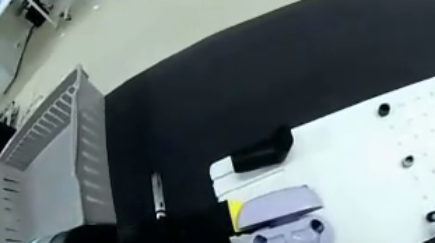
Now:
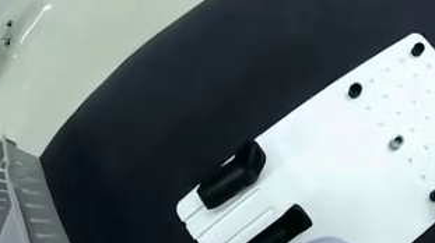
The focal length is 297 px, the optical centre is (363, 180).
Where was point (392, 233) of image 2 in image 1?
[384, 239]
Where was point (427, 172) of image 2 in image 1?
[430, 194]
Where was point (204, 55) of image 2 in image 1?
[268, 52]
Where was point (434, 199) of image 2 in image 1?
[429, 218]
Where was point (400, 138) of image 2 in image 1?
[412, 159]
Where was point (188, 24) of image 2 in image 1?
[261, 23]
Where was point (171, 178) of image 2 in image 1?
[211, 144]
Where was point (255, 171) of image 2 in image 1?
[283, 152]
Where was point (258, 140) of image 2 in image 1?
[292, 130]
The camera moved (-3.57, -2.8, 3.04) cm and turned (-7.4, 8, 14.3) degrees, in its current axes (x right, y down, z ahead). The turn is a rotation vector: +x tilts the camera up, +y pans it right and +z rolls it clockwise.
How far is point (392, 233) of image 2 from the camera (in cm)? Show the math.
In image 1: (384, 239)
Lens distortion: small
Without the rotation = (384, 239) rotated by (7.4, -8, -14.3) degrees = (352, 198)
Parallax in x = 352 - 392 = -40 px
Pixels from centre = 352 - 363 = -11 px
Depth = (focal length × move right - pixels from centre × move ahead) / parallax = (297 × (-3.57) - (-11) × 3.04) / (-40) = (-1060.29 - (-33.44)) / (-40) = -1026.85 / (-40) = 25.7 cm
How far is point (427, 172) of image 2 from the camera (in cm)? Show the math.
In image 1: (430, 194)
Lens distortion: small
Without the rotation = (430, 194) rotated by (7.4, -8, -14.3) degrees = (385, 144)
Parallax in x = 385 - 427 = -42 px
Pixels from centre = 385 - 363 = 22 px
Depth = (focal length × move right - pixels from centre × move ahead) / parallax = (297 × (-3.57) - 22 × 3.04) / (-42) = (-1060.29 - 66.88) / (-42) = -1127.17 / (-42) = 26.8 cm
